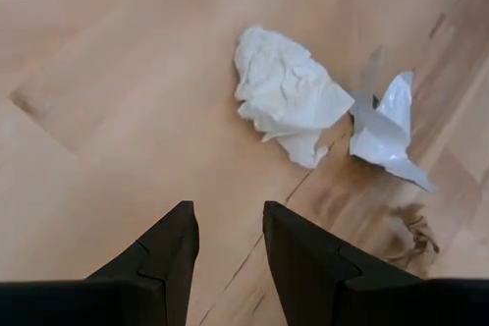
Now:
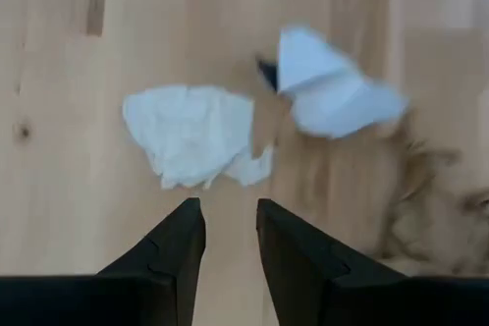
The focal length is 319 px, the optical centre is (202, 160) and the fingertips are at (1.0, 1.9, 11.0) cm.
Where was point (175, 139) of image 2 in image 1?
[275, 82]
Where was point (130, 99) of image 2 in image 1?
[258, 29]
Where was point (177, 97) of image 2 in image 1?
[300, 55]
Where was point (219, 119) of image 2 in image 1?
[320, 94]
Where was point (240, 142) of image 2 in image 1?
[325, 123]
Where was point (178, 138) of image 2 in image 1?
[279, 82]
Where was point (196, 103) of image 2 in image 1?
[312, 70]
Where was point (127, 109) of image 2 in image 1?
[251, 33]
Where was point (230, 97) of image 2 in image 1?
[337, 86]
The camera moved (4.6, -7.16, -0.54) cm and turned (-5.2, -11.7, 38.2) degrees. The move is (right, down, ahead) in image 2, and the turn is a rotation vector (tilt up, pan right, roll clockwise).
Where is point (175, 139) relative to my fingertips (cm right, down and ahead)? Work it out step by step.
Same point in image 1: (275, 82)
Lens distortion: small
Corrected for the turn = (275, 82) rotated by (5.2, 11.7, -38.2) degrees = (265, -6)
Shift in y = -6 − 139 = -145 px
Pixels from centre = -6 − 160 = -166 px
Depth = (focal length × move down − pixels from centre × move ahead) / shift = (319 × (-7.16) − (-166) × (-0.54)) / (-145) = (-2284.04 − 89.64) / (-145) = -2373.68 / (-145) = 16.4 cm
Right of the camera = (x − centre x) × depth / focal length = (175 − 202) × 16.4 / 319 = -1.4 cm
Down from the camera = (y − centre y) × depth / focal length = (139 − 160) × 16.4 / 319 = -1.1 cm
From the fingertips = (right, down, depth) − fingertips = (-1.4, -1.1, 16.4) − (1.0, 1.9, 11.0) = (-2.4, -3.0, 5.4) cm
Would closing now pinch that exact spot? no
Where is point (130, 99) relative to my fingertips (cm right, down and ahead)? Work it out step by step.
Same point in image 1: (258, 29)
Lens distortion: small
Corrected for the turn = (258, 29) rotated by (5.2, 11.7, -38.2) degrees = (215, -38)
Shift in y = -38 − 99 = -137 px
Pixels from centre = -38 − 160 = -198 px
Depth = (focal length × move down − pixels from centre × move ahead) / shift = (319 × (-7.16) − (-198) × (-0.54)) / (-137) = (-2284.04 − 106.92) / (-137) = -2390.96 / (-137) = 17.5 cm
Right of the camera = (x − centre x) × depth / focal length = (130 − 202) × 17.5 / 319 = -3.9 cm
Down from the camera = (y − centre y) × depth / focal length = (99 − 160) × 17.5 / 319 = -3.3 cm
From the fingertips = (right, down, depth) − fingertips = (-3.9, -3.3, 17.5) − (1.0, 1.9, 11.0) = (-4.9, -5.2, 6.5) cm
Would closing now pinch that exact spot? no
